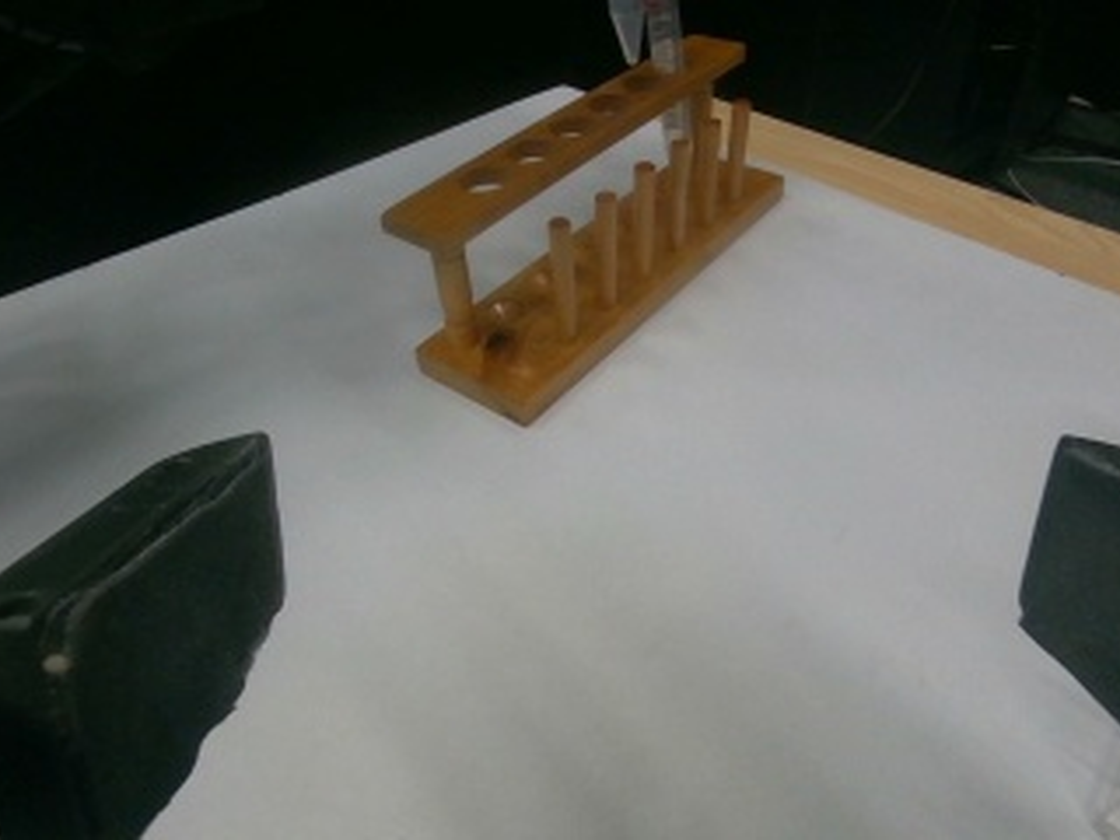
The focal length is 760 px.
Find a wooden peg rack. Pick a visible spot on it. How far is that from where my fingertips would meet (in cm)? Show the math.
Where the fingertips would meet: pixel (632, 463), depth ~ 11.2 cm
Wooden peg rack: pixel (526, 341), depth ~ 35.1 cm
Forward = object depth - fingertip depth = 35.1 - 11.2 = 23.9 cm
Right of the fingertips ~ -3.0 cm
Down from the fingertips ~ -4.2 cm
Total distance = sqrt(forward**2 + right**2 + down**2) = sqrt(23.9**2 + (-3.0)**2 + (-4.2)**2) = 24.5 cm
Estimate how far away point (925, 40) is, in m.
1.355
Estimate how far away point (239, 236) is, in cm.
47.2
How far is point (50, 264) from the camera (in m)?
0.583
